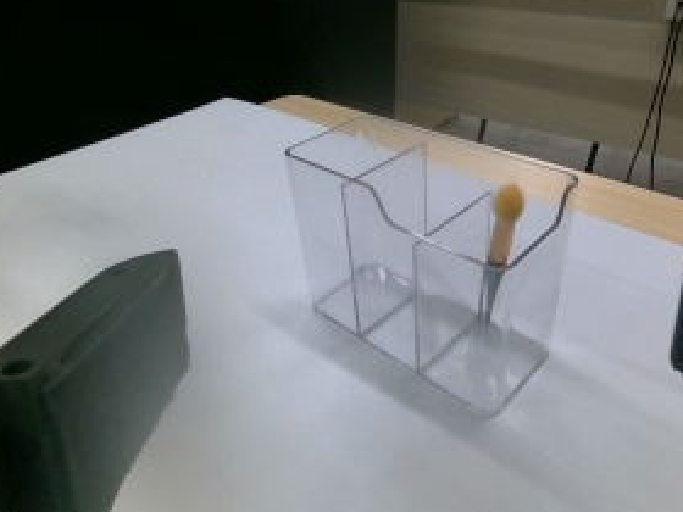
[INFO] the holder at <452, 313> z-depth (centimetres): 22.3
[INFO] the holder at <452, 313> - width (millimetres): 130
